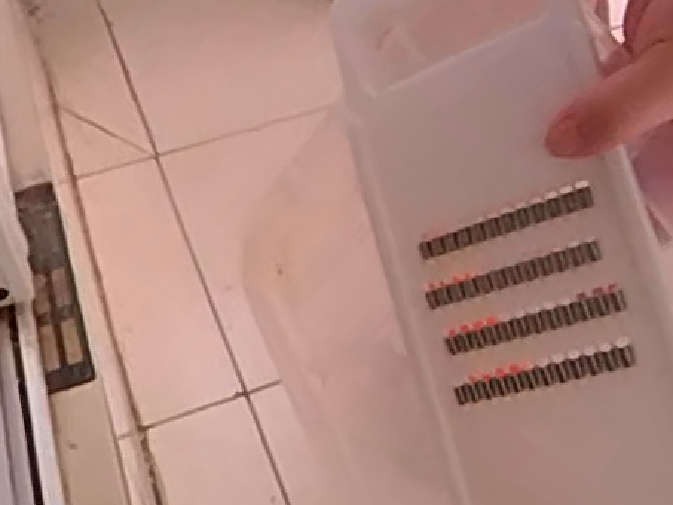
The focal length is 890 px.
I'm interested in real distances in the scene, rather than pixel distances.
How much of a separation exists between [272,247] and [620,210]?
0.21 metres

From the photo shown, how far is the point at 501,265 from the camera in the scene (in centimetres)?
34.3

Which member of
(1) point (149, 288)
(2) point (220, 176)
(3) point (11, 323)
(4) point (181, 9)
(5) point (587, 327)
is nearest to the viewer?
(5) point (587, 327)

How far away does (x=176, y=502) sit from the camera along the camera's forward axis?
1.895 feet

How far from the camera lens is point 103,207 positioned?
2.633 feet

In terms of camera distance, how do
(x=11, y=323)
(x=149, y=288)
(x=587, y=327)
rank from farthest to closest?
(x=149, y=288) → (x=11, y=323) → (x=587, y=327)

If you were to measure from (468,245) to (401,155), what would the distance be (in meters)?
0.05

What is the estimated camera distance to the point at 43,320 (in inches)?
19.75

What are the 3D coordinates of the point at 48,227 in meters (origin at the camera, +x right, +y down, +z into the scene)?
(-0.182, -0.015, 0.556)

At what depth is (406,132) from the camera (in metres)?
0.37

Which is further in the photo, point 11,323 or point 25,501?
point 11,323

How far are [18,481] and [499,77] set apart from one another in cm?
29.1

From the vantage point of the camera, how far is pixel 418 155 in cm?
36.5

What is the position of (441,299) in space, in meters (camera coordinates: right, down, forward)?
(0.042, 0.019, 0.356)

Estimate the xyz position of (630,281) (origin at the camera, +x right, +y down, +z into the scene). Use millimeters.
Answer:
(105, 10, 319)

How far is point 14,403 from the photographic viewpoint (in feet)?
1.50

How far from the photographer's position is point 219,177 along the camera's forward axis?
816 millimetres

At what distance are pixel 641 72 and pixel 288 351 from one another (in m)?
0.25

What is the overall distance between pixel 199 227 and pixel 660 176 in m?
0.49

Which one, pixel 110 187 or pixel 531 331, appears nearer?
pixel 531 331

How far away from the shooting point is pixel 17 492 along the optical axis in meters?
0.42

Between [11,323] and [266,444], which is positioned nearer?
[11,323]

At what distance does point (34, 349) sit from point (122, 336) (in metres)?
0.22
